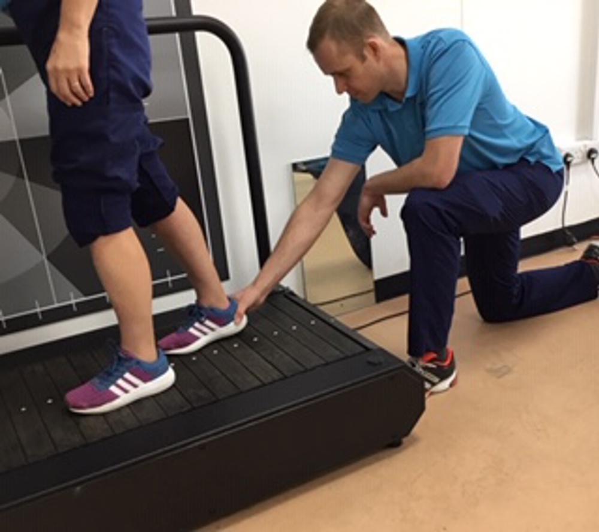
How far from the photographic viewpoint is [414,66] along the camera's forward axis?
1.62 metres

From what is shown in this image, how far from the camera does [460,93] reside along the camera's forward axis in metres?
1.55

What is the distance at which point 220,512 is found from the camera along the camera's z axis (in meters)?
1.33

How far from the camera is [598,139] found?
8.72 ft

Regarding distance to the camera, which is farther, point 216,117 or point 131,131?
point 216,117

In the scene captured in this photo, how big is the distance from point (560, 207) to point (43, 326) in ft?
6.29

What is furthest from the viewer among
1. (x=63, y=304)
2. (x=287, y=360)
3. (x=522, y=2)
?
(x=522, y=2)

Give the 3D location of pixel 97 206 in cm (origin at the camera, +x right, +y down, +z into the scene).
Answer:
(-37, -11, 128)

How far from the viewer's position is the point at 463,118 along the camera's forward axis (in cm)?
155

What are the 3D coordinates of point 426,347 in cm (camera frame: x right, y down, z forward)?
(31, 20, 168)

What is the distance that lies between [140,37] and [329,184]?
0.66 meters

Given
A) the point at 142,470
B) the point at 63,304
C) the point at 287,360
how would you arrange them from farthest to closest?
the point at 63,304 > the point at 287,360 > the point at 142,470

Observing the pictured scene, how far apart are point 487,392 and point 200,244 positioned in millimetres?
793

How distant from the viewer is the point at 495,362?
1.87m

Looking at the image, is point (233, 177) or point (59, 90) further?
point (233, 177)

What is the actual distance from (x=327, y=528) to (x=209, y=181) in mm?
1068

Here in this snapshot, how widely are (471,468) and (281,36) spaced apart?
1285 mm

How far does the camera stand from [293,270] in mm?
2205

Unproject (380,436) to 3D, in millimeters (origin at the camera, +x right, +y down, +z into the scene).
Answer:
(170, 360, 1466)

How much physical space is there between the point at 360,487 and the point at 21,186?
3.72 feet

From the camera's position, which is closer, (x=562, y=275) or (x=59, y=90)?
(x=59, y=90)

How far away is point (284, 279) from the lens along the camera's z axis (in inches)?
86.5

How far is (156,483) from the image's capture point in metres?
1.22
